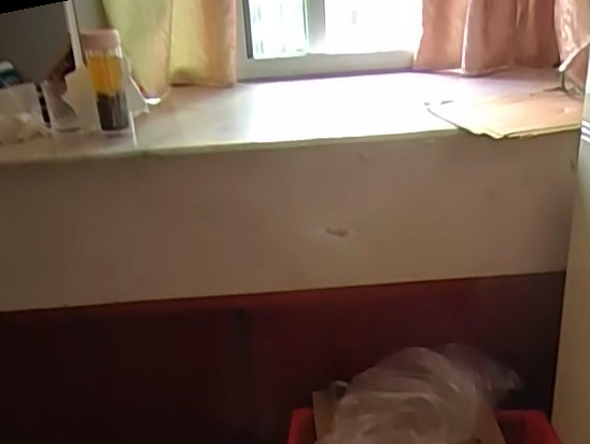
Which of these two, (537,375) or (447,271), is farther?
(447,271)

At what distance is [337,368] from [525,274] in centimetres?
40.6

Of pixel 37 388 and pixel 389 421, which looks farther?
pixel 37 388

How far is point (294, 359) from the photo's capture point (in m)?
1.122

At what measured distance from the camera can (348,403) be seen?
101.8 cm

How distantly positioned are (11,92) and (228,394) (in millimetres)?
656

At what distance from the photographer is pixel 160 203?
3.522 ft

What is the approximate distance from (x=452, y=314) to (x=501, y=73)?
2.802ft

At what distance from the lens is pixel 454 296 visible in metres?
1.150

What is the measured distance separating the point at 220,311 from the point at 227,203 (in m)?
0.193

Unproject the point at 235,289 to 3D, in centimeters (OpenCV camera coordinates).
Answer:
(-11.1, 12.5, 115.5)

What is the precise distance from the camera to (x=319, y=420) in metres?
1.148

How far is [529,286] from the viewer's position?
117.9 centimetres

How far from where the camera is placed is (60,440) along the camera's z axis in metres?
1.194

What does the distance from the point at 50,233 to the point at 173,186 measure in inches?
9.74

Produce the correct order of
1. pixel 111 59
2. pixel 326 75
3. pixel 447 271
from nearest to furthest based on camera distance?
pixel 111 59
pixel 447 271
pixel 326 75

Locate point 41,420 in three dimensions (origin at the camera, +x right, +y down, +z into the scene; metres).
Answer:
(-0.478, 0.375, 1.173)

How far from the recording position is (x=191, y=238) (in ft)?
3.646

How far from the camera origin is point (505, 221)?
1.169 meters

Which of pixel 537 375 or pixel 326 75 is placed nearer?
pixel 537 375

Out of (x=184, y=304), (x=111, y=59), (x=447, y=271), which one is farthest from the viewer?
(x=447, y=271)

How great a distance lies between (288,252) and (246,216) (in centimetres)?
10.3

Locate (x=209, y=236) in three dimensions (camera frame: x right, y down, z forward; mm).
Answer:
(-152, 26, 1102)
